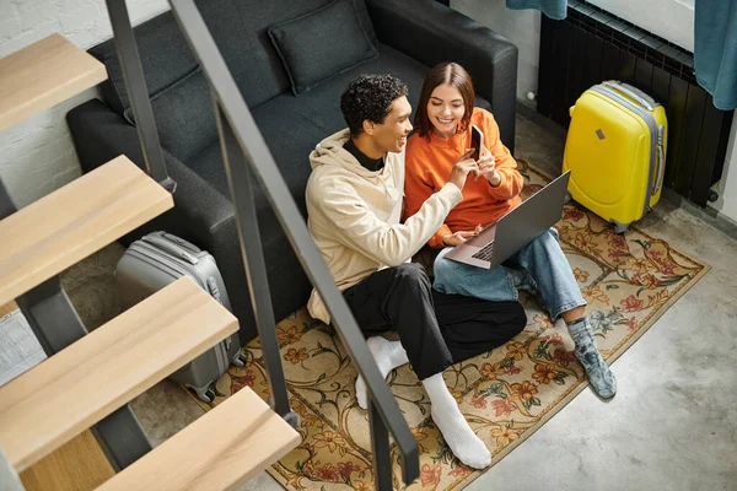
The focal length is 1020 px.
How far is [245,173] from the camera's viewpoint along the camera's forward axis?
184cm

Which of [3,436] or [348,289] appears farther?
[348,289]

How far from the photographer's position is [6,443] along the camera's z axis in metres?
1.88

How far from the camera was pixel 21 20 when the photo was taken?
3641mm

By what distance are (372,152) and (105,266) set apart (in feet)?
4.41

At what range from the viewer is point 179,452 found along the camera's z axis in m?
2.08

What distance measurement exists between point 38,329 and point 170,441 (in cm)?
38

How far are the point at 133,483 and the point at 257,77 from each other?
7.68 feet

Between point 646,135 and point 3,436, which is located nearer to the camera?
point 3,436

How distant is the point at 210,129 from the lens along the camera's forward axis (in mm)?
3844

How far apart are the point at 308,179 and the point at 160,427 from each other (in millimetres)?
992

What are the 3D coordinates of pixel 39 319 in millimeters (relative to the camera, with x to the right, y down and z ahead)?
(-701, 159, 2168)

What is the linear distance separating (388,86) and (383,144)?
0.62 feet

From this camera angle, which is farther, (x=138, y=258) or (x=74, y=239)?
(x=138, y=258)

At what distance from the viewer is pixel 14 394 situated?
1992mm

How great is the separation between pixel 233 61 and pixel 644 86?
1.62 meters

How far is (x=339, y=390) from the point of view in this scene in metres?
3.56

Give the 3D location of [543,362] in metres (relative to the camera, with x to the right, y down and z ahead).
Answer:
(0.62, 0.42, 3.60)

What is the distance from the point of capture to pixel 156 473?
80.7 inches

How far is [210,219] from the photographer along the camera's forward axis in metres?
3.35

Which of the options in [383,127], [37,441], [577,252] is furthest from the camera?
[577,252]

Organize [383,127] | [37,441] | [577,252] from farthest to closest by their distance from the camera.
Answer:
[577,252] > [383,127] > [37,441]

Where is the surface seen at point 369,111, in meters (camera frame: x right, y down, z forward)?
(0.00, -0.43, 3.23)
